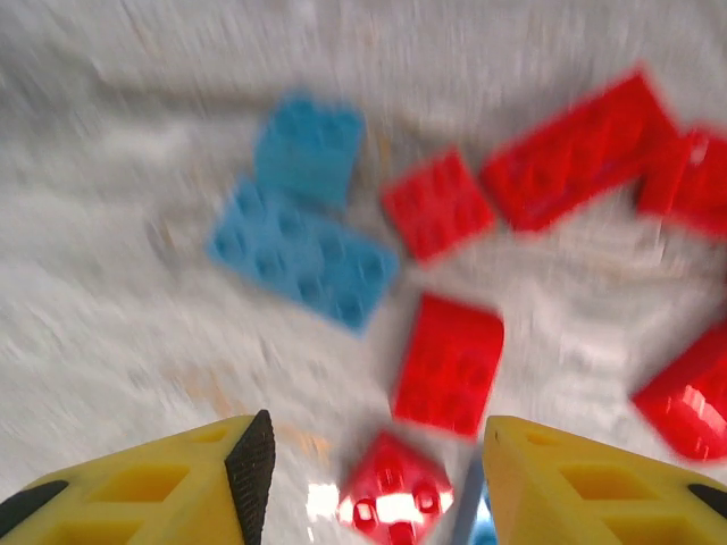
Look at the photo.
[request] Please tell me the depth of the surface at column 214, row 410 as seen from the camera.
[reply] 17.6 cm
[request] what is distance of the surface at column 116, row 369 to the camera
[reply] 17.5 cm
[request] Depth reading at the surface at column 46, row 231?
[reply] 17.4 cm
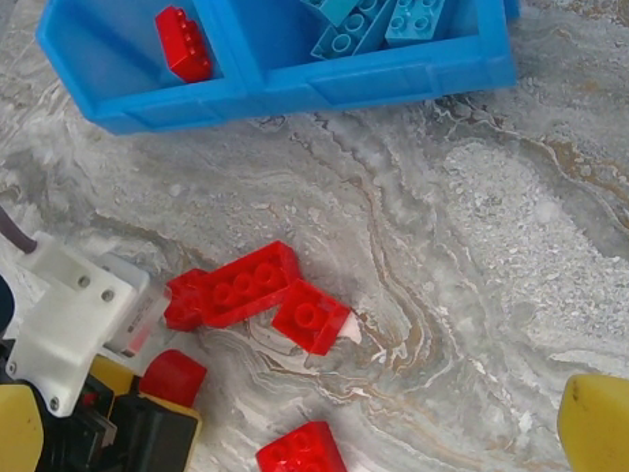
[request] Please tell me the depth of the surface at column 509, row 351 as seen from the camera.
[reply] 27.3 cm
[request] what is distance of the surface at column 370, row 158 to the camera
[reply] 34.0 cm
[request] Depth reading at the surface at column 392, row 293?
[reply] 30.8 cm
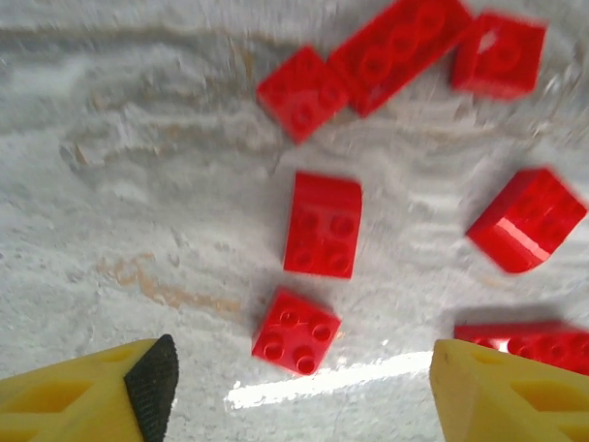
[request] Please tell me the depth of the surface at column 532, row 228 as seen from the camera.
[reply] 18.2 cm
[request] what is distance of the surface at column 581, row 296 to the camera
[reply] 20.5 cm
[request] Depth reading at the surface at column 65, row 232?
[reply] 18.0 cm
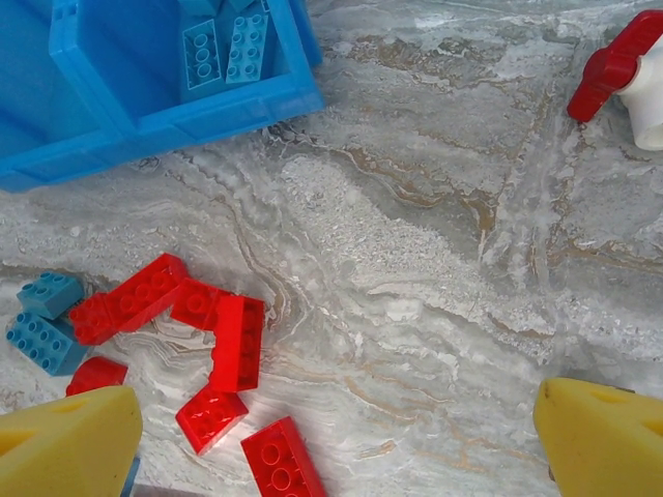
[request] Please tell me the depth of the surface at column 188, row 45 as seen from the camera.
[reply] 35.4 cm
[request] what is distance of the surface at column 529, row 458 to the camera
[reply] 23.8 cm
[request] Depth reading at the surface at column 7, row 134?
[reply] 36.9 cm
